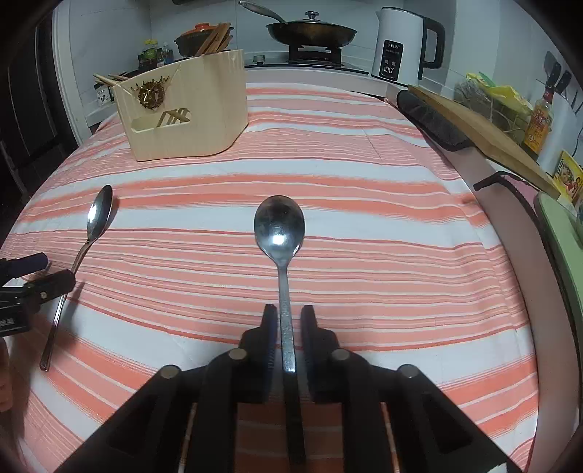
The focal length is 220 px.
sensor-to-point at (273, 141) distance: 25.6 centimeters
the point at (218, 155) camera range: 24.2 centimeters
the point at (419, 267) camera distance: 14.5 centimeters
